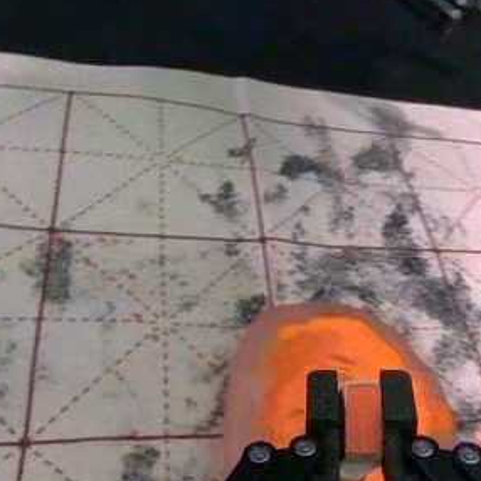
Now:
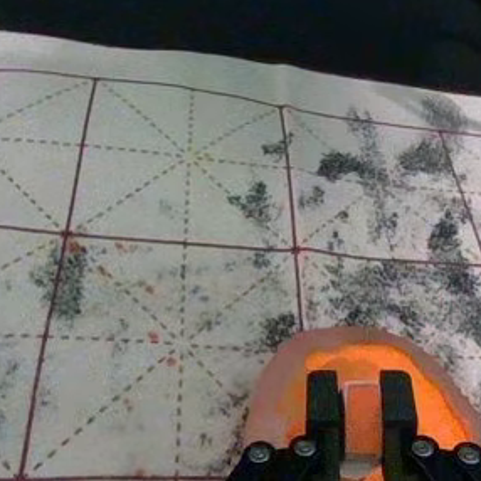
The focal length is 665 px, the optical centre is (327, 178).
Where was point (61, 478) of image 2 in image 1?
[62, 440]
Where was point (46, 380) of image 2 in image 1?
[42, 357]
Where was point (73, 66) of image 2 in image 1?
[48, 81]
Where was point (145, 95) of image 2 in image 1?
[117, 106]
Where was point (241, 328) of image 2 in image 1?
[217, 308]
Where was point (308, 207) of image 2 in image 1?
[272, 203]
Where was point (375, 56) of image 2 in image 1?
[327, 69]
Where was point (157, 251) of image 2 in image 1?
[137, 243]
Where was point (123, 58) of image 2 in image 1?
[95, 73]
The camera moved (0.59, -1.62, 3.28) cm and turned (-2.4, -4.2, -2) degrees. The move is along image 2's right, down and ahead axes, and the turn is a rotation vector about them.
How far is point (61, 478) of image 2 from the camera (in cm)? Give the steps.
In image 1: (62, 440)
Lens distortion: small
Corrected for the turn = (62, 440) rotated by (2.4, 4.2, 2) degrees = (112, 394)
Parallax in y = 394 − 478 = -84 px
Pixels from centre = 394 − 178 = 216 px
Depth = (focal length × move down − pixels from centre × move ahead) ÷ parallax = (665 × (-1.62) − 216 × 3.28) ÷ (-84) = (-1077.3 − 708.48) ÷ (-84) = -1785.78 ÷ (-84) = 21.3 cm
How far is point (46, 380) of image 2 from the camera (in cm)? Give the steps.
In image 1: (42, 357)
Lens distortion: small
Corrected for the turn = (42, 357) rotated by (2.4, 4.2, 2) degrees = (95, 314)
Parallax in y = 314 − 380 = -66 px
Pixels from centre = 314 − 178 = 136 px
Depth = (focal length × move down − pixels from centre × move ahead) ÷ parallax = (665 × (-1.62) − 136 × 3.28) ÷ (-66) = (-1077.3 − 446.08) ÷ (-66) = -1523.38 ÷ (-66) = 23.1 cm
